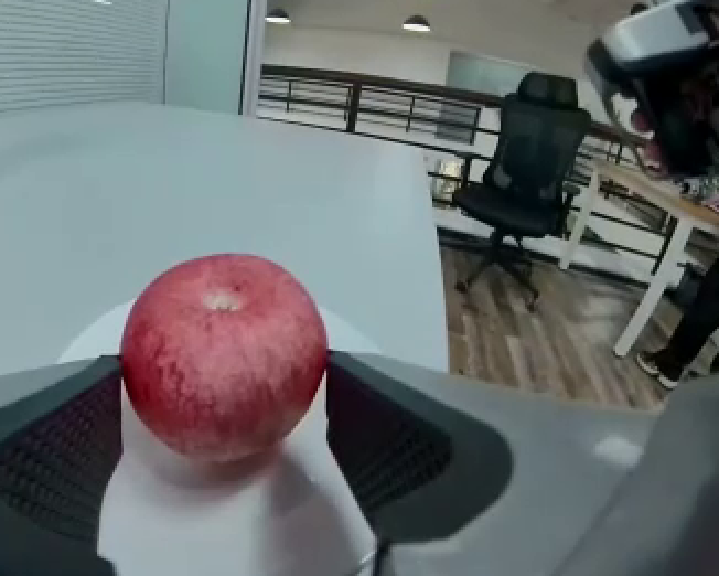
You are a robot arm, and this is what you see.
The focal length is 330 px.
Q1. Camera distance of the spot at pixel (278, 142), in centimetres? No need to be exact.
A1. 62 centimetres

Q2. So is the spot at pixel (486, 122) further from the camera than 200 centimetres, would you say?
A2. yes

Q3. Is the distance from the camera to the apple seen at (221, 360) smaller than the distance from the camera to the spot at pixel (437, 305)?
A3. yes

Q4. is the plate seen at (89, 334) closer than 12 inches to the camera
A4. yes

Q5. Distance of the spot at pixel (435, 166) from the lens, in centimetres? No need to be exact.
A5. 249 centimetres

